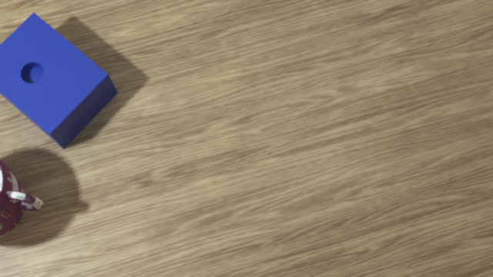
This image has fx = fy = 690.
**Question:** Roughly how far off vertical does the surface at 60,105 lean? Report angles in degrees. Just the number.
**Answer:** 90

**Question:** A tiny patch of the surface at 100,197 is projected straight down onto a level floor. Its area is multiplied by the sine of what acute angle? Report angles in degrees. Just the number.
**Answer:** 90

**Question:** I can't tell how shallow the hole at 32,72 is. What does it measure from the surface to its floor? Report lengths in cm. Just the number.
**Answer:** 1.4

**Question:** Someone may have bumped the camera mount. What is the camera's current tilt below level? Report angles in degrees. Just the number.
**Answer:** 73

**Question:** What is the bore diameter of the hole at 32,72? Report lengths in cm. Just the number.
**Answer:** 2.6

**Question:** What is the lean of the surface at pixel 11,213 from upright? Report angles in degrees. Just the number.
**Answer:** 4

